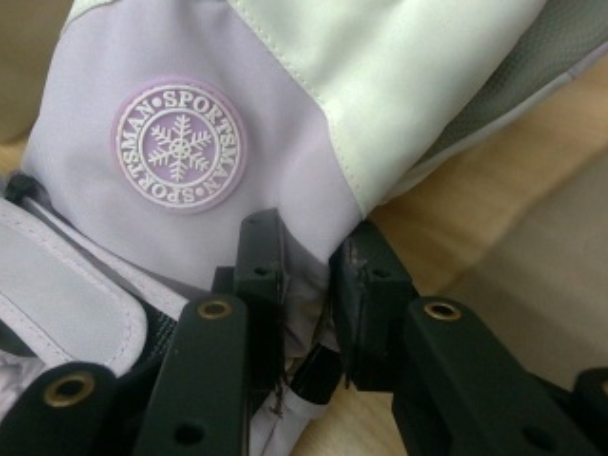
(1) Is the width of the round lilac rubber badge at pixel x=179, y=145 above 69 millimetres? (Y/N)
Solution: N
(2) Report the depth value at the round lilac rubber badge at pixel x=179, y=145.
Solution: Somewhere near 9.3 centimetres.
